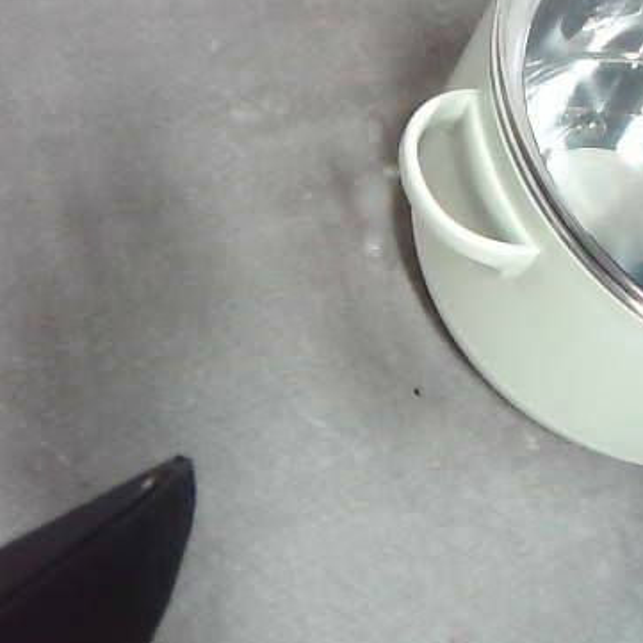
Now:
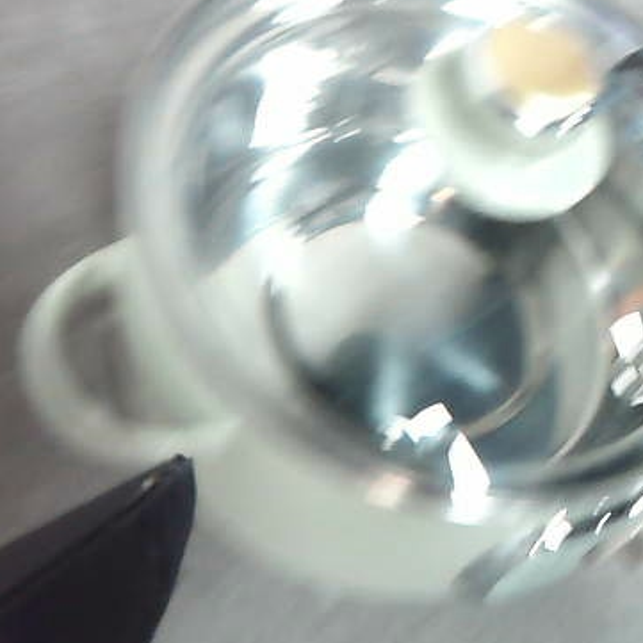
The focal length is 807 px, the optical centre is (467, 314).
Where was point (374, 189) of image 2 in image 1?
[637, 113]
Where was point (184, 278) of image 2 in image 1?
[533, 121]
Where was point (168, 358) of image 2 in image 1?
[501, 184]
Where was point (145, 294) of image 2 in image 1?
[493, 130]
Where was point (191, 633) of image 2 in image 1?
[420, 435]
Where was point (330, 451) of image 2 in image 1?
[624, 280]
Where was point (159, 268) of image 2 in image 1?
[515, 109]
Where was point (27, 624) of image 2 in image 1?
on the gripper
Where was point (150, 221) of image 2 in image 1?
[512, 72]
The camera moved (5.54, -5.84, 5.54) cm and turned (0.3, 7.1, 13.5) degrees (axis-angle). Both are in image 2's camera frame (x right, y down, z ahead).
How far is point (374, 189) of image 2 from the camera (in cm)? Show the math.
In image 1: (637, 113)
Lens distortion: small
Without the rotation = (637, 113) rotated by (-0.3, -7.1, -13.5) degrees = (486, 98)
Parallax in x = 486 - 374 = 112 px
Pixels from centre = 486 - 467 = 19 px
Depth = (focal length * move right - pixels from centre * move ahead) / parallax = (807 * 5.54 - 19 * 5.54) / 112 = (4470.78 - 105.26) / 112 = 4365.52 / 112 = 39.0 cm
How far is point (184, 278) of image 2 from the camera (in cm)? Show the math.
In image 1: (533, 121)
Lens distortion: small
Without the rotation = (533, 121) rotated by (-0.3, -7.1, -13.5) degrees = (387, 127)
Parallax in x = 387 - 184 = 203 px
Pixels from centre = 387 - 467 = -80 px
Depth = (focal length * move right - pixels from centre * move ahead) / parallax = (807 * 5.54 - (-80) * 5.54) / 203 = (4470.78 - (-443.2)) / 203 = 4913.98 / 203 = 24.2 cm
